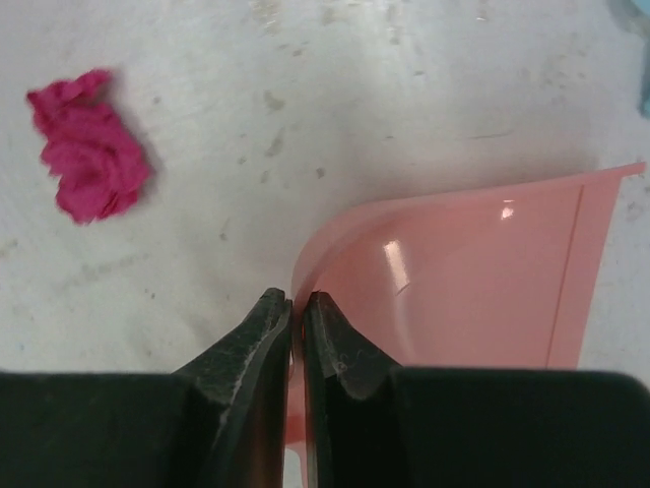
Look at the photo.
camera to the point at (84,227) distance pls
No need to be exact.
About 0.19 meters.

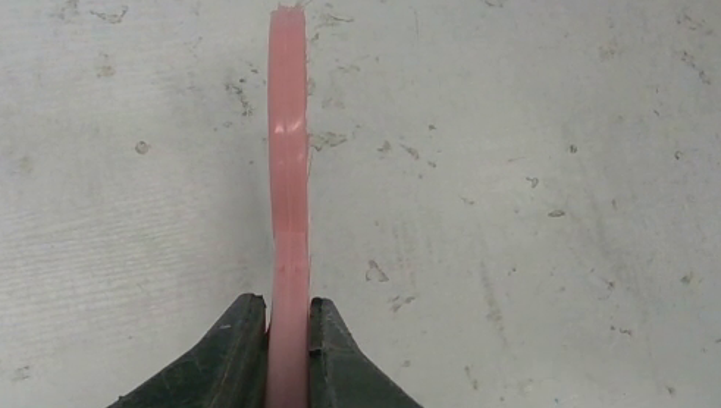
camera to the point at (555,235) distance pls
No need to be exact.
About 0.39 meters.

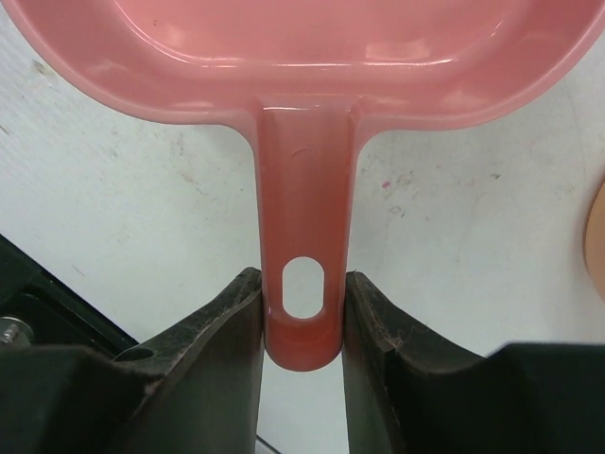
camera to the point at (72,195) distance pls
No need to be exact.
About 0.25 meters.

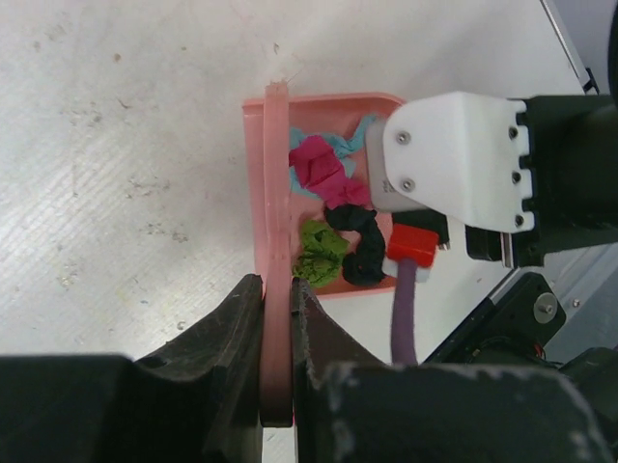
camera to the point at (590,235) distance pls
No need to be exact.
About 0.21 meters.

